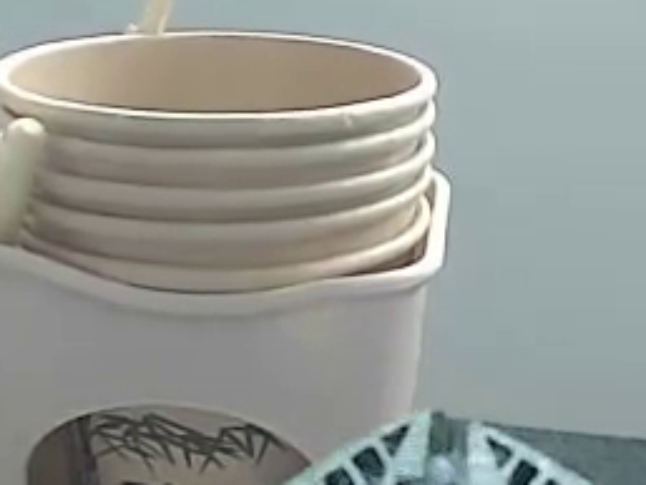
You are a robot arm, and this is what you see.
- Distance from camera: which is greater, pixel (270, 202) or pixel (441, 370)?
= pixel (441, 370)
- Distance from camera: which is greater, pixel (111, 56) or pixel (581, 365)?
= pixel (581, 365)
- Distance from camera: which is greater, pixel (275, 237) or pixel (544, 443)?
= pixel (544, 443)
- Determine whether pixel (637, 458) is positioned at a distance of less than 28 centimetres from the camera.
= Nope.
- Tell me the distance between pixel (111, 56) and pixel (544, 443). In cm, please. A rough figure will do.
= 30
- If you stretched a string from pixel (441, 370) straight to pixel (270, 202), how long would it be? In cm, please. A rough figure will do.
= 32
